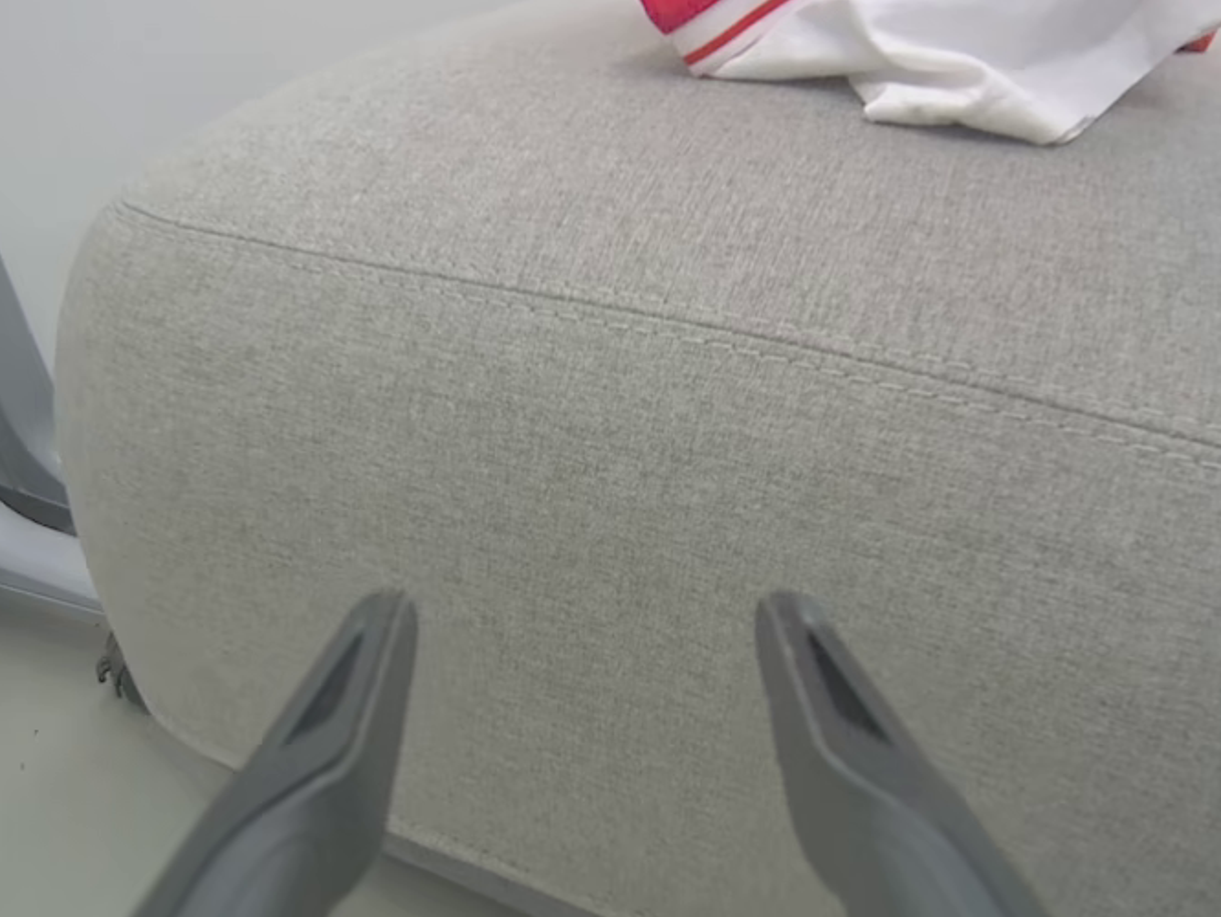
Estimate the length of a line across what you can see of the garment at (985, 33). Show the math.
Actual span: about 16.1 cm
Edge pixels: (664, 33), (1205, 33)
Apparent span = 1205 - 664 = 541 px
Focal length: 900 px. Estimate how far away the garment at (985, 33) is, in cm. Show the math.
Depth = focal length * actual span / apparent span = 900 * 16.1 / 541 = 26.8 cm
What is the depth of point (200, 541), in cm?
29.0
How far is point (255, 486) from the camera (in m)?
0.267
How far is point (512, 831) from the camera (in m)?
0.316
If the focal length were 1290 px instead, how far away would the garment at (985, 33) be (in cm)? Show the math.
Depth = focal length * actual span / apparent span = 1290 * 16.1 / 541 = 38.4 cm
